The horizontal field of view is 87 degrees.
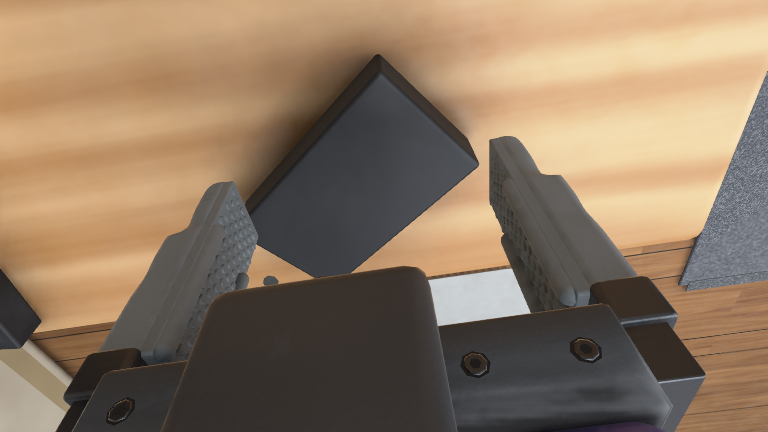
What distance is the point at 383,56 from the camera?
185 mm

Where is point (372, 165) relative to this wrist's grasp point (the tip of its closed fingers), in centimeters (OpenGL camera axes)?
(0.2, 1.3, -2.9)

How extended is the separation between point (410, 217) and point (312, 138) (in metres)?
0.062

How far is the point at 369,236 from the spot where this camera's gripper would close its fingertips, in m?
0.058

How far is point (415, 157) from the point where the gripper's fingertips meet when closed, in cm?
3.9

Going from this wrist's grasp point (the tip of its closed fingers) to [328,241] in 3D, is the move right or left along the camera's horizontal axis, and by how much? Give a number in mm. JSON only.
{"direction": "left", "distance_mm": 22}

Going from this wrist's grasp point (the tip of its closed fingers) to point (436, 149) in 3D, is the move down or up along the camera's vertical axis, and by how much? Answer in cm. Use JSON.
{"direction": "up", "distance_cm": 2.0}

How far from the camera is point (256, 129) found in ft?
0.668

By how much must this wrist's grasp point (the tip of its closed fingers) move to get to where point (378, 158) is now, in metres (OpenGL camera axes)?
(0.005, 0.016, -0.027)

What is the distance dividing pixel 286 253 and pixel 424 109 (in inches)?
4.10

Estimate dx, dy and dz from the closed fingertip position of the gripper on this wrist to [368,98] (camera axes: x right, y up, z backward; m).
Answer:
(0.001, 0.039, -0.010)

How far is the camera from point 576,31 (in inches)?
7.18

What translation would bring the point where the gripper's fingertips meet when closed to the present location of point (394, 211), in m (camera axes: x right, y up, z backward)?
(0.012, -0.008, -0.045)

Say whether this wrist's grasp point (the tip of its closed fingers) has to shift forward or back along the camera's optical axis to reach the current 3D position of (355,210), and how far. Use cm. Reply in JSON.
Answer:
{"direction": "forward", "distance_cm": 4.4}

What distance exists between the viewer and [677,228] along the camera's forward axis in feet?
0.838

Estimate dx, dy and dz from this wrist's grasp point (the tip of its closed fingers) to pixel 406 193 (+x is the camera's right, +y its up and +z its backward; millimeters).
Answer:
(18, 1, -39)

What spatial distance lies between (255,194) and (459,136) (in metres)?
0.110

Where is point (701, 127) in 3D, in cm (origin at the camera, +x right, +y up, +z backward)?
(16.7, 4.7, -21.4)

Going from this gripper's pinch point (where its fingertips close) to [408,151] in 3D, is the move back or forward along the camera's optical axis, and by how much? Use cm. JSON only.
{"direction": "forward", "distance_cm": 2.6}

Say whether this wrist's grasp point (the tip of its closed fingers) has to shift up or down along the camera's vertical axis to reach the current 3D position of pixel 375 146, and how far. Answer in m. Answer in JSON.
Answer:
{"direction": "up", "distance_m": 0.021}
